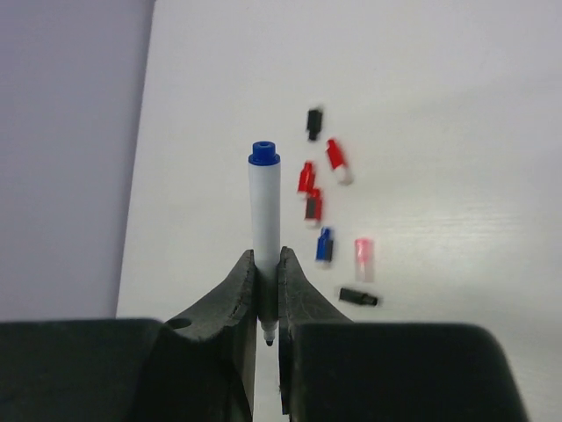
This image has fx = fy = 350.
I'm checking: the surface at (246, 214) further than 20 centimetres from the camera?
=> Yes.
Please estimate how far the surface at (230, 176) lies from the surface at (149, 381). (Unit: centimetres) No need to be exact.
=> Around 44 centimetres.
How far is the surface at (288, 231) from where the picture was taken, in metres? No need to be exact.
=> 0.38 metres, roughly.
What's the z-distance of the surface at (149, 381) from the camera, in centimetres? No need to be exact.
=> Roughly 3 centimetres.
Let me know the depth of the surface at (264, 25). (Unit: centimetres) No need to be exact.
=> I'd say 46 centimetres.
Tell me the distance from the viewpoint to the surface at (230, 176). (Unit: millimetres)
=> 460 millimetres, roughly.
